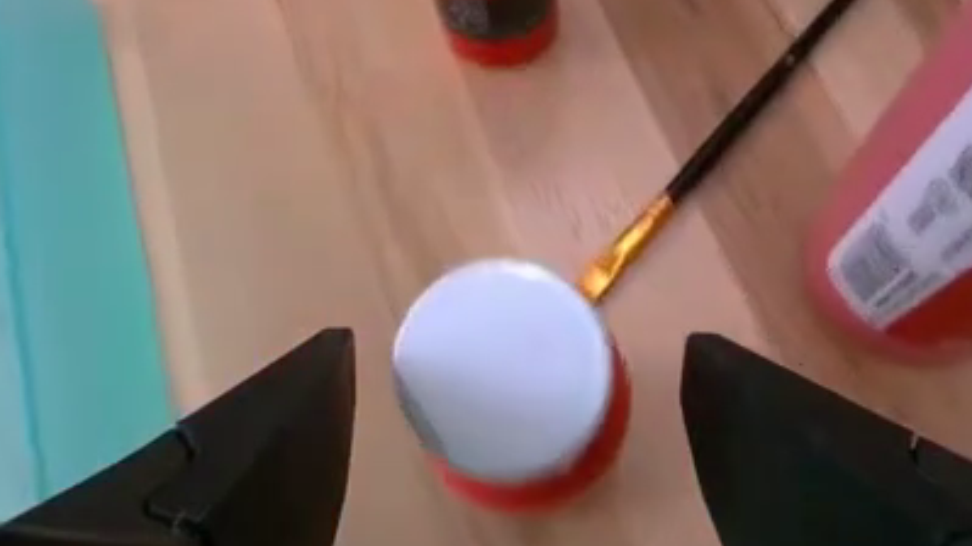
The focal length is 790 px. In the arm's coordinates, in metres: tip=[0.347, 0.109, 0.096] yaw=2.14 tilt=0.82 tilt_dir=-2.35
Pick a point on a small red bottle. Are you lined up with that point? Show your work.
Small red bottle: pixel (510, 386)
Spot straight below the gripper: (526, 383)
Offset right in the image ≈ 0.001 m
Offset up in the image ≈ -0.004 m
Image right, in the arm's axes = (cos(yaw), sin(yaw)) = (cos(2.14), sin(2.14)) = (-0.539, 0.842)
Image up, in the arm's axes = (-sin(yaw), cos(yaw)) = (-0.842, -0.539)
Move = offset right × image right + offset up × image up = 0.001 × (-0.539, 0.842) + (-0.004) × (-0.842, -0.539) = (0.003, 0.003) m
Goal = tip + move = (0.347, 0.109) + (0.003, 0.003) = (0.350, 0.112) m
Distance to move = √(0.003² + 0.003²) = 0.004 m
Lined up (within 0.02 m)? 0.004 < 0.02, so yes
